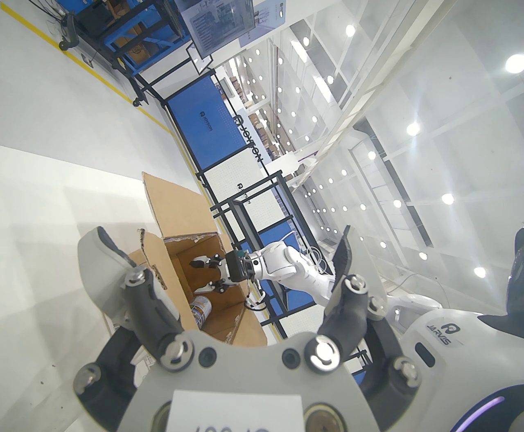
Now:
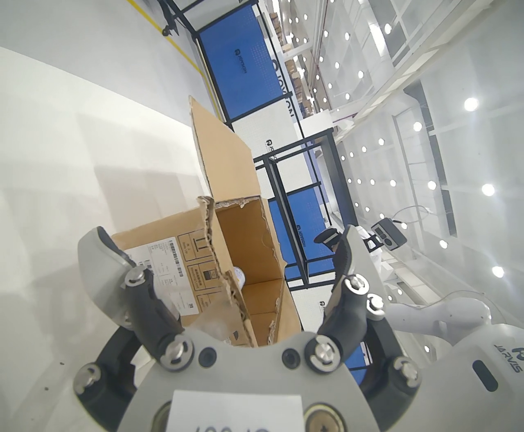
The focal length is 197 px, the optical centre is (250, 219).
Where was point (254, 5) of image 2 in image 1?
[212, 76]
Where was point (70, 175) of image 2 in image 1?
[57, 232]
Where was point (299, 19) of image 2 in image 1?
[255, 80]
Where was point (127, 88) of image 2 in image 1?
[104, 154]
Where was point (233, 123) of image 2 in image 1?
[205, 173]
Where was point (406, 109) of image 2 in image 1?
[359, 142]
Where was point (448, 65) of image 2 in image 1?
[386, 101]
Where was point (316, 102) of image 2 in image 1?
[281, 146]
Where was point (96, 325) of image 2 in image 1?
[76, 342]
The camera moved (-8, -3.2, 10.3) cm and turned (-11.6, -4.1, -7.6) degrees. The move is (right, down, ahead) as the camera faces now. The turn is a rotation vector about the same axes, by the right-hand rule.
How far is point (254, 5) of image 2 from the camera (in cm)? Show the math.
Match in image 1: (212, 76)
Lens distortion: too large to triangulate
Estimated depth: about 275.6 cm
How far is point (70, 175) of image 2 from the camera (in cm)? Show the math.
Match in image 1: (57, 232)
Lens distortion: too large to triangulate
Estimated depth: about 23.2 cm
